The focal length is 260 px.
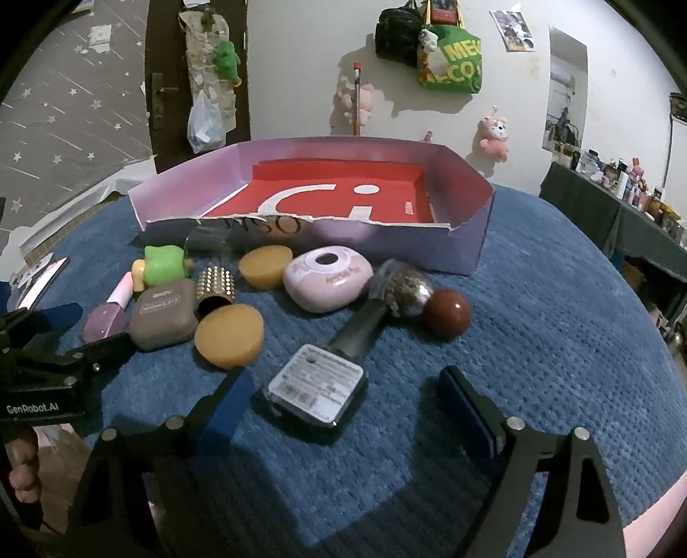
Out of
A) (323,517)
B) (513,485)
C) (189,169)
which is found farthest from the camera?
(189,169)

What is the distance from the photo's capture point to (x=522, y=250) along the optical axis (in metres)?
0.217

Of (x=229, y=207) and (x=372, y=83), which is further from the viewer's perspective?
(x=372, y=83)

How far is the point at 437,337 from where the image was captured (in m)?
0.138

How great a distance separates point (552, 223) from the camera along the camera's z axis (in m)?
0.292

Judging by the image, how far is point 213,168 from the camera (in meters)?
0.308

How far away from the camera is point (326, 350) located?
0.110m

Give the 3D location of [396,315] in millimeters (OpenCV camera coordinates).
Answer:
(28, 10, 140)

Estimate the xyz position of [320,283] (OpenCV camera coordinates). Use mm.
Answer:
(-13, -8, 142)

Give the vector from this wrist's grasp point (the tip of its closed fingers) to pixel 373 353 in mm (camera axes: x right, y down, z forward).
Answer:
(14, -8, 2)

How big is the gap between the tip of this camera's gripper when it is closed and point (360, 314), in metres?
0.029

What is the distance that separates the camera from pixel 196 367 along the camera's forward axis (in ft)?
0.399

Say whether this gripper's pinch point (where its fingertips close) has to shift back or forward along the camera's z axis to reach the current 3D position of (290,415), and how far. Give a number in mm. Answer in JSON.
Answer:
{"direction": "back", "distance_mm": 39}

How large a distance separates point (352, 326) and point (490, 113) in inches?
60.95

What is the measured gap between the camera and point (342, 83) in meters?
1.080

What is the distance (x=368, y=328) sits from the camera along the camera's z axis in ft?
0.410

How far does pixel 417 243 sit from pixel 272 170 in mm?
294

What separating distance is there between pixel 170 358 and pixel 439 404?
0.144 m

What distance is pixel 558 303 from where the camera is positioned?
0.511 ft

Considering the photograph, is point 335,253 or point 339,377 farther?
point 335,253

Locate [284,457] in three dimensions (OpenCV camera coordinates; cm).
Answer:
(-2.4, 6.4, 9.0)

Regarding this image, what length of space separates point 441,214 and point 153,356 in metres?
0.286

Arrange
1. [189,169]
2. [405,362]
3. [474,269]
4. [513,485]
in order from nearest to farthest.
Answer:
[513,485] → [405,362] → [474,269] → [189,169]

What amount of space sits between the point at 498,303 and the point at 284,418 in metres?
0.150

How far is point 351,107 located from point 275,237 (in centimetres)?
131.0

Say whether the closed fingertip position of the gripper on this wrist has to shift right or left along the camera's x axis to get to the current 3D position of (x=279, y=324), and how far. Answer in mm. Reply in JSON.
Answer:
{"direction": "left", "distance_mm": 38}

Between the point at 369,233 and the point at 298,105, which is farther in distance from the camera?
the point at 298,105
